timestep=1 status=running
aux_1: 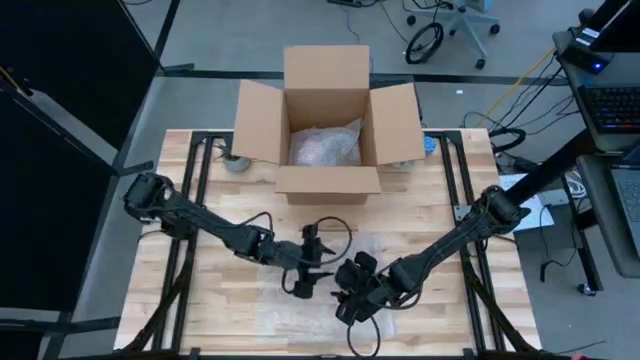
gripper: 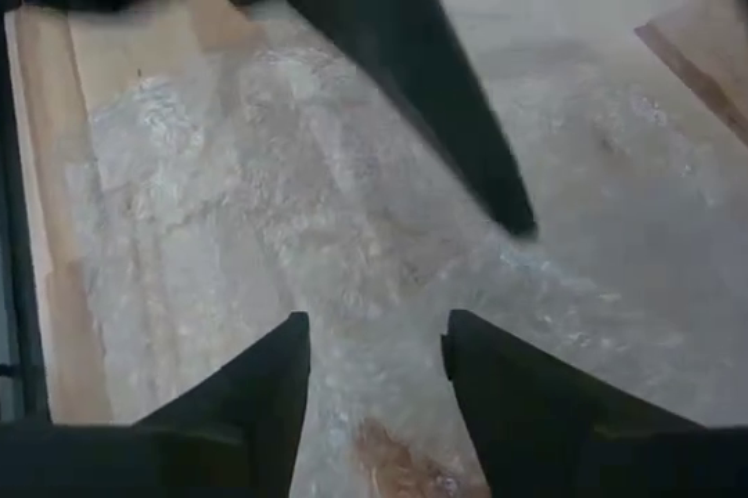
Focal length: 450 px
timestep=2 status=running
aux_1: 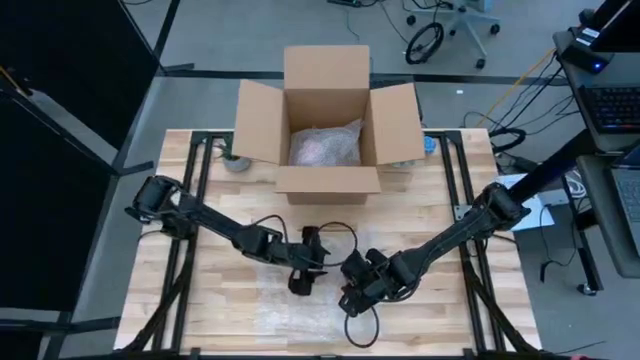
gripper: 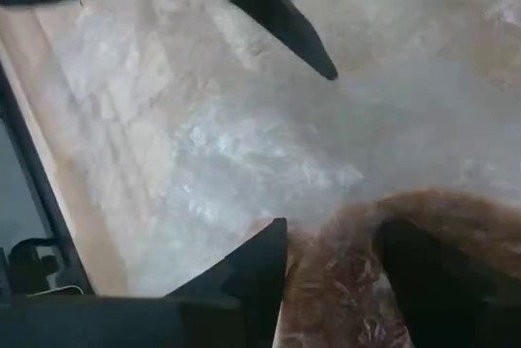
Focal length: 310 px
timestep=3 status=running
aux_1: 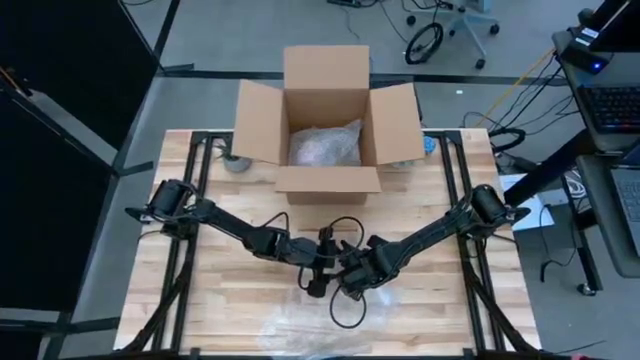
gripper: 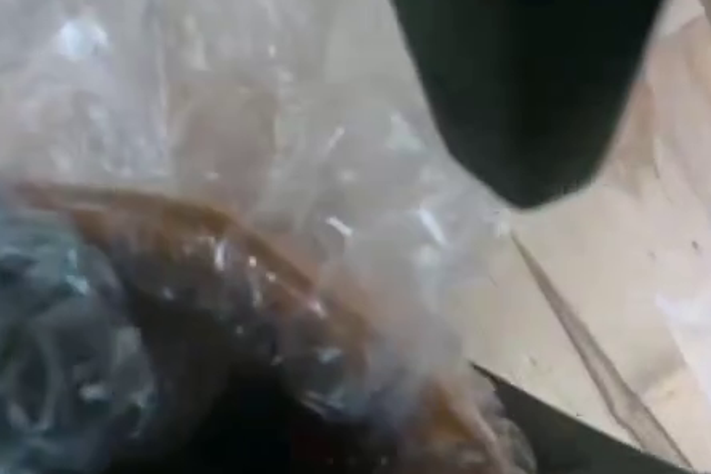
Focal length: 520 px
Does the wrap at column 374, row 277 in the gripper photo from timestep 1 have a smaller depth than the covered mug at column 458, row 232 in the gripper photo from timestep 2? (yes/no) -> no
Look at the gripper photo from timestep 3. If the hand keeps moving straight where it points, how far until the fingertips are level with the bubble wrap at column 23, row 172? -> 33 mm
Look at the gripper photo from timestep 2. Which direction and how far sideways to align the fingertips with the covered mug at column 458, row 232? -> 73 mm to the right
